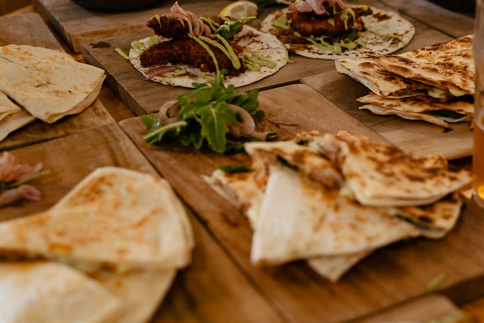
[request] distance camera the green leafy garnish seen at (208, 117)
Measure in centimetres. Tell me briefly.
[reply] Somewhere near 79.7 centimeters.
